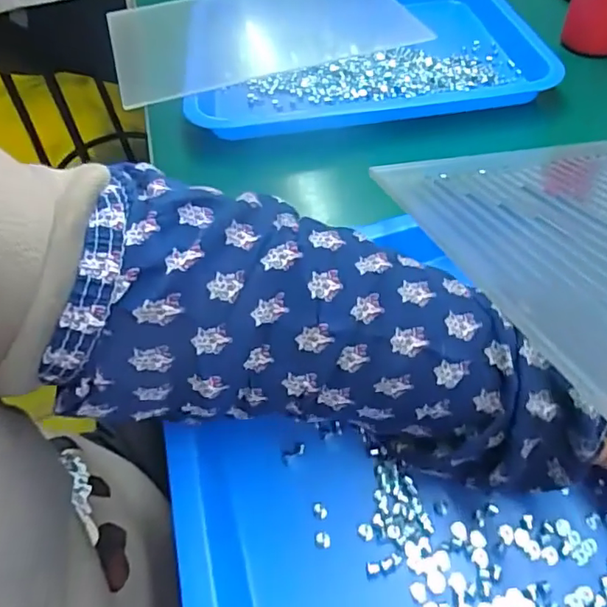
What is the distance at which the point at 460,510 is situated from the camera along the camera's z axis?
11.63 inches

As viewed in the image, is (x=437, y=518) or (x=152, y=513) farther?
(x=152, y=513)

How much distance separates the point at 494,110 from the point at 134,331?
446 millimetres

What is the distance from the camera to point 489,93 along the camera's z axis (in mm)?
466

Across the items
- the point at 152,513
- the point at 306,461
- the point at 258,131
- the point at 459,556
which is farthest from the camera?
the point at 258,131

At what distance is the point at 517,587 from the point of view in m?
0.273

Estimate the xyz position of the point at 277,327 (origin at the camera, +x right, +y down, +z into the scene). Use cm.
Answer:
(-1.0, 0.8, 23.6)

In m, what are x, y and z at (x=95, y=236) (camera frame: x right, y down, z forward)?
(-0.076, -0.027, 0.204)

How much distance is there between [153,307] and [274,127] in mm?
331

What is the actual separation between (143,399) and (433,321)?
132 mm

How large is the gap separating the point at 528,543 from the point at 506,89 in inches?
14.93

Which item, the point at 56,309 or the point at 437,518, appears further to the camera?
the point at 437,518

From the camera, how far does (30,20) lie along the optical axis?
3.057ft

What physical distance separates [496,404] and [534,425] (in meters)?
0.018

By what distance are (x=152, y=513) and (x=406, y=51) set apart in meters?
0.498

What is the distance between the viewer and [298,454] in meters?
0.321

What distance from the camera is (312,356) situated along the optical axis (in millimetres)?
243

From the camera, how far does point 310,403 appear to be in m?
0.262

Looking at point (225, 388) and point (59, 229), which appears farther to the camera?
point (225, 388)

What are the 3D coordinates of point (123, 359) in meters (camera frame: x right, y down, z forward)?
(-0.069, 0.019, 0.225)

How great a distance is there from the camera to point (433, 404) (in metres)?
0.254

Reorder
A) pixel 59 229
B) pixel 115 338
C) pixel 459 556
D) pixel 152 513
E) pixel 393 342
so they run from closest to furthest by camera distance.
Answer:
pixel 59 229 → pixel 115 338 → pixel 393 342 → pixel 459 556 → pixel 152 513

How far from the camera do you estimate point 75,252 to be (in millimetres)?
201
